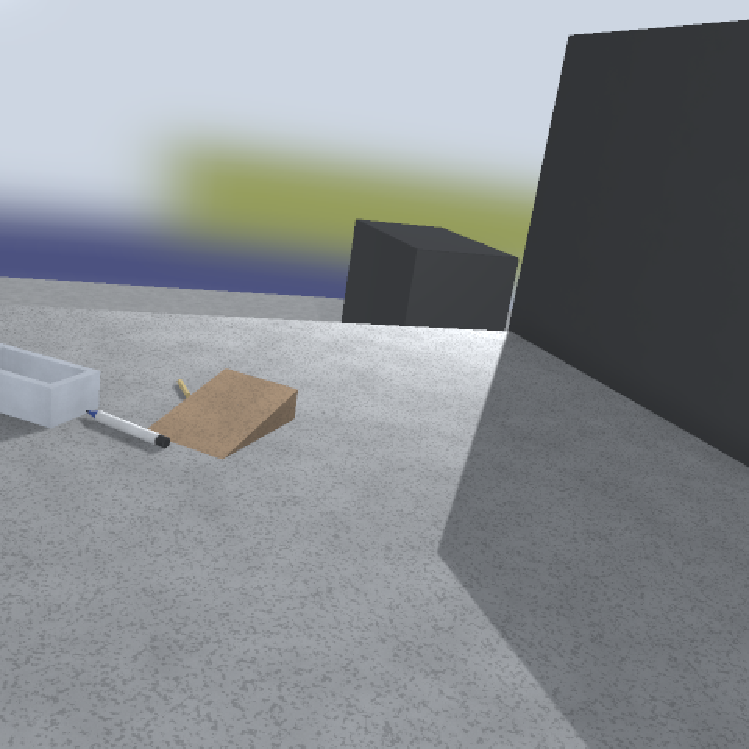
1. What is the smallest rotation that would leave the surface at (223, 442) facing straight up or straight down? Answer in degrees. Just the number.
14
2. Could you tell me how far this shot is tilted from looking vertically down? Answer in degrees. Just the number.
73
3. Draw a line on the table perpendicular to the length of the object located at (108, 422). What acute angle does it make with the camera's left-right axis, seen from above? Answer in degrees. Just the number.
65
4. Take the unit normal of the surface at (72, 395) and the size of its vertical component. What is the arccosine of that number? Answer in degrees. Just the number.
90
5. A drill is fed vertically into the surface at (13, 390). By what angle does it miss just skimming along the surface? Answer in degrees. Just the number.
0
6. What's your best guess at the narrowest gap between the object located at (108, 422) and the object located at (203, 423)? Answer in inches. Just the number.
0.3
